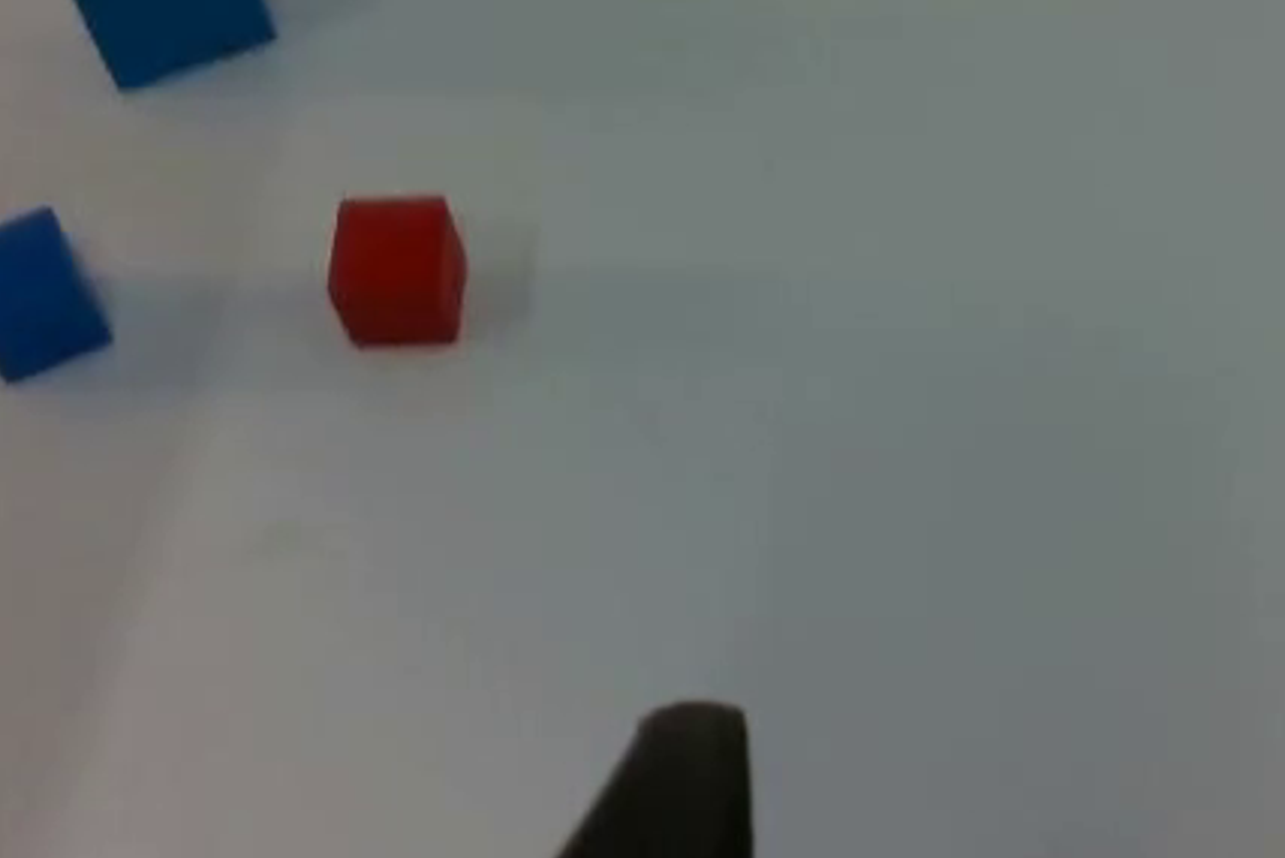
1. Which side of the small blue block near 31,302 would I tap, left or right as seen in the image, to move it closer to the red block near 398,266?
left
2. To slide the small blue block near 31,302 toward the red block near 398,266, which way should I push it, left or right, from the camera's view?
right
